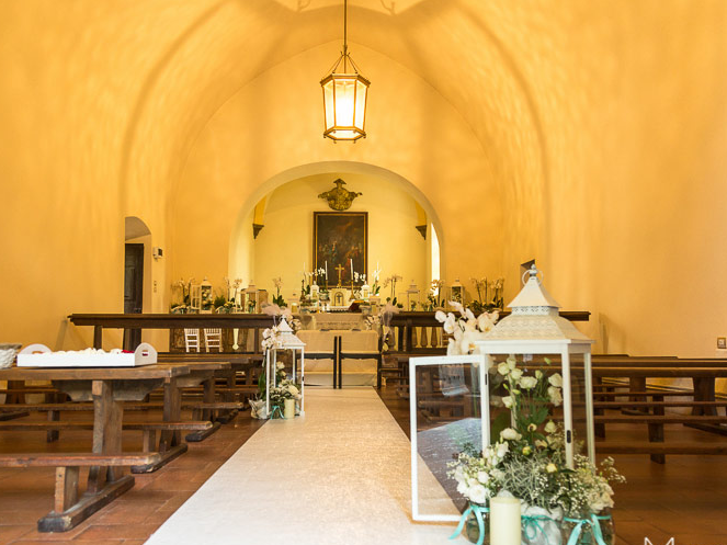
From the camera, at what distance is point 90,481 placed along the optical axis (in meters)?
2.91

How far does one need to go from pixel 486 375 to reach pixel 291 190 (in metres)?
15.4

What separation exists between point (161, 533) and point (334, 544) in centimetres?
64

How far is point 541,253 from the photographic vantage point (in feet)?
31.7

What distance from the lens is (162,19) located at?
27.6 feet

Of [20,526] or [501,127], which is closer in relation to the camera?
[20,526]

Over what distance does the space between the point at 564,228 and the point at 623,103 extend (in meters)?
2.15

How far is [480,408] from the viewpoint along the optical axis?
249 centimetres

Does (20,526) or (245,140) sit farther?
(245,140)

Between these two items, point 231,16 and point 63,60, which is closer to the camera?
point 63,60

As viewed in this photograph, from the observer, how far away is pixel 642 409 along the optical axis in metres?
6.06

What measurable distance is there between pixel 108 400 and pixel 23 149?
14.5ft

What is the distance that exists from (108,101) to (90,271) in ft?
6.73

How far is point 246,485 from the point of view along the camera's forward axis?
3.25 meters

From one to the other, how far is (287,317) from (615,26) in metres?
4.37

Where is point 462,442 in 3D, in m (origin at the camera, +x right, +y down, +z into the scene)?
(0.36, 0.62, 2.50)

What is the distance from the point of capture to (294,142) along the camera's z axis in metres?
11.9

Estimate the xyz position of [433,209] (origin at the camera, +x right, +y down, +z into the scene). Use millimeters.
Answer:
(1224, -1092, 12065)

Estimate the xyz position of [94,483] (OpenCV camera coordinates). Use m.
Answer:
(-1.14, 0.89, 2.90)

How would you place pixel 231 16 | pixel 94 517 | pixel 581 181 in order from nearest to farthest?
pixel 94 517 → pixel 581 181 → pixel 231 16

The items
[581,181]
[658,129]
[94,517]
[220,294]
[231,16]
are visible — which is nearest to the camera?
[94,517]

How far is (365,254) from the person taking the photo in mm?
17253

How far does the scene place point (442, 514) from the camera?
266 cm
